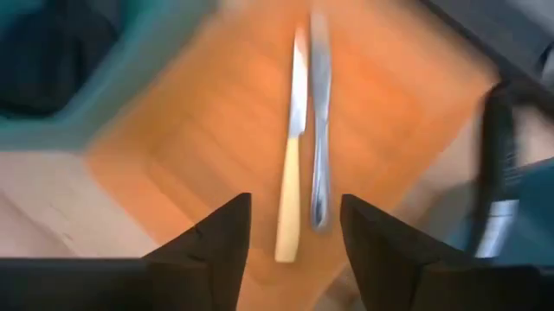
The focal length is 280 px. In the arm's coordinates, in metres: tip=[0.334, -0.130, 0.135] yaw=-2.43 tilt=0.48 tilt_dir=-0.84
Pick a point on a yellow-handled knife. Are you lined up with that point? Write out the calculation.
Yellow-handled knife: at (290, 203)
Spot straight below the gripper: (288, 198)
Gap right in the image ~ 0.001 m
Gap up in the image ~ -0.005 m
Image right, in the arm's axes = (cos(yaw), sin(yaw)) = (cos(-2.43), sin(-2.43)) = (-0.757, -0.653)
Image up, in the arm's axes = (-sin(yaw), cos(yaw)) = (0.653, -0.757)
Move = gap right * image right + gap up * image up = 0.001 * (-0.757, -0.653) + (-0.005) * (0.653, -0.757) = (-0.004, 0.003) m
Target = tip + move = (0.334, -0.130) + (-0.004, 0.003) = (0.330, -0.127) m
Distance to move = sqrt((-0.004)**2 + 0.003**2) = 0.005 m
Lined up (within 0.02 m)? 0.005 < 0.02, so yes
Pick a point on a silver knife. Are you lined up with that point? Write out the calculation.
Silver knife: at (320, 130)
Spot straight below the gripper: (288, 198)
Gap right in the image ~ 0.029 m
Gap up in the image ~ 0.062 m
Image right, in the arm's axes = (cos(yaw), sin(yaw)) = (cos(-2.43), sin(-2.43)) = (-0.757, -0.653)
Image up, in the arm's axes = (-sin(yaw), cos(yaw)) = (0.653, -0.757)
Move = gap right * image right + gap up * image up = 0.029 * (-0.757, -0.653) + 0.062 * (0.653, -0.757) = (0.019, -0.066) m
Target = tip + move = (0.334, -0.130) + (0.019, -0.066) = (0.353, -0.196) m
Distance to move = sqrt(0.019**2 + (-0.066)**2) = 0.069 m
Lined up (within 0.02 m)? 0.069 >= 0.02, so no
